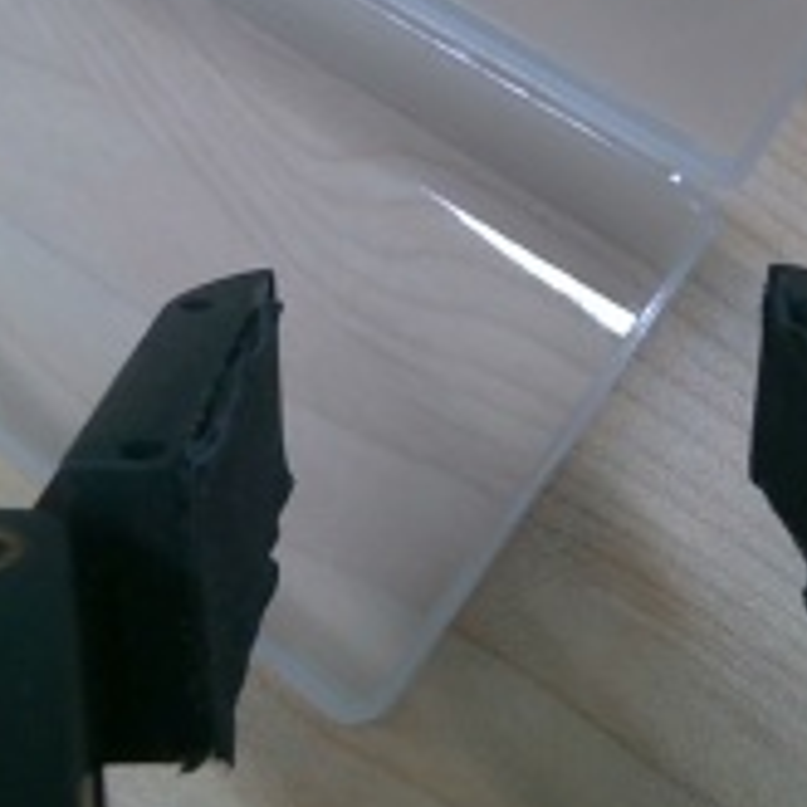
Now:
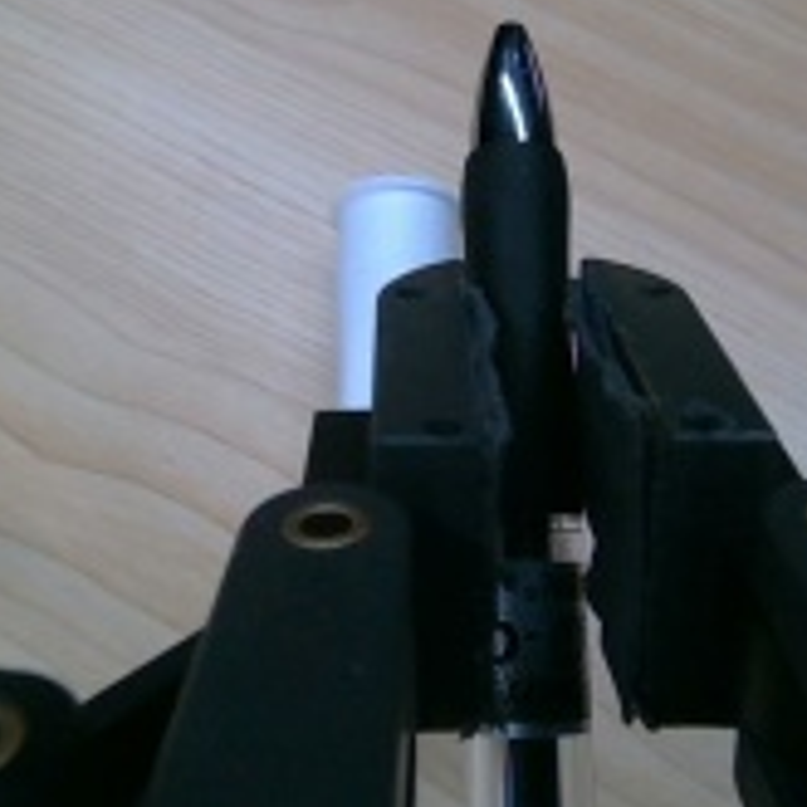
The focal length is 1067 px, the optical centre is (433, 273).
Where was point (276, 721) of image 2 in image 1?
on the gripper
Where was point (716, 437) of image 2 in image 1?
on the gripper
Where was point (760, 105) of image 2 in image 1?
out of view
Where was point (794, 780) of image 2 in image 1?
on the gripper
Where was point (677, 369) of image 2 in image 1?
on the gripper
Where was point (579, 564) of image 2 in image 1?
on the gripper
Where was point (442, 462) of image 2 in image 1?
on the gripper
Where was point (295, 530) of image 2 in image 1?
on the gripper
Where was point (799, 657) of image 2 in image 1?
on the gripper
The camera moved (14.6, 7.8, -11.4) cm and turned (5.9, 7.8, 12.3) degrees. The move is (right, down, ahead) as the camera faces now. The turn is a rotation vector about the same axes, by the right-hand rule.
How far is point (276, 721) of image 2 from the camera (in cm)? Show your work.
In image 1: it moves with the camera, so can't triangulate
Estimated depth ≈ 5.4 cm
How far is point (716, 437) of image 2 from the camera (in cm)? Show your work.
In image 1: it moves with the camera, so can't triangulate
Estimated depth ≈ 7.4 cm
